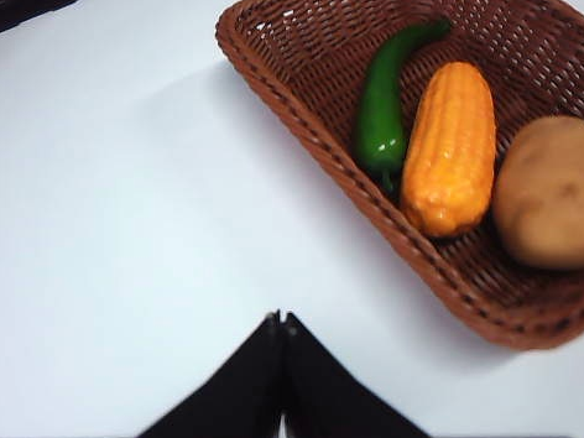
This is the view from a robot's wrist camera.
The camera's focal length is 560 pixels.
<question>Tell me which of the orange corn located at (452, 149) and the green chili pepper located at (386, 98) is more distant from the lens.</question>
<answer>The green chili pepper.</answer>
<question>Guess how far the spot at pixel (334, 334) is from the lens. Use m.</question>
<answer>0.32 metres.</answer>
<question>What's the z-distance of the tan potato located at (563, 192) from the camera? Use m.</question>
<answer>0.27 metres.</answer>
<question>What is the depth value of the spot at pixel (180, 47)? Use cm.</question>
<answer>47 centimetres.</answer>
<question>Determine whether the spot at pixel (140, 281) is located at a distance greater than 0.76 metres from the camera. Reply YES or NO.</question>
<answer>NO.</answer>
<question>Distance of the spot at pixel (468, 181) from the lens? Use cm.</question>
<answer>28 centimetres.</answer>
